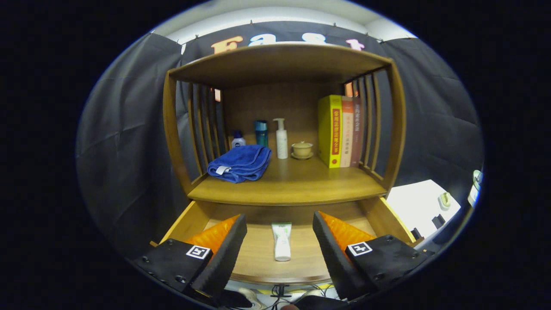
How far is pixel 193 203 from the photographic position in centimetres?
31.8

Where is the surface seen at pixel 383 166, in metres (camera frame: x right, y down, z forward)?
(0.876, 0.056, 0.956)

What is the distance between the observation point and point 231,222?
4.84 inches

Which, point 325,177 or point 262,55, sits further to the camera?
point 325,177

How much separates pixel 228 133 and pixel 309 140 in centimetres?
37.7

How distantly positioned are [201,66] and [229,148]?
1.495 ft

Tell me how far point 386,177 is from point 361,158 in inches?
6.71

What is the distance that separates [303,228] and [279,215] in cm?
9.3

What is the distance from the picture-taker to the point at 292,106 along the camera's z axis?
57.2 centimetres

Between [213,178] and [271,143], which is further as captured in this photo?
[271,143]

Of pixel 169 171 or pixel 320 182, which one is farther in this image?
pixel 169 171

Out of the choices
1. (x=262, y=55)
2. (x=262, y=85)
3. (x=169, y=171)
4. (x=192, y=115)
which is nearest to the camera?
(x=262, y=55)

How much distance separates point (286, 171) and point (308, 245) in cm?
27.7

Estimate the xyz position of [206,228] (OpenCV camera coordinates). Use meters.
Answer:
(-0.217, 0.233, 0.336)

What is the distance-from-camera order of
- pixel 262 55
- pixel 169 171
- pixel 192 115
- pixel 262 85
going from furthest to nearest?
pixel 169 171, pixel 262 85, pixel 192 115, pixel 262 55

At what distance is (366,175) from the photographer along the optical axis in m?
0.394

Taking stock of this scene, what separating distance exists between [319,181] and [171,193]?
1035mm

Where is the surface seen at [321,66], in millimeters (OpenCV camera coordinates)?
(128, -329, 323)

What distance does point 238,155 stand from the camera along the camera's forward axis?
43.3cm

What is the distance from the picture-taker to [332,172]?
44.3cm

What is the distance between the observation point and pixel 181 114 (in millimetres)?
835

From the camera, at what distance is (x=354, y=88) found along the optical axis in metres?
0.409

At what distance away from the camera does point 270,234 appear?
330 millimetres
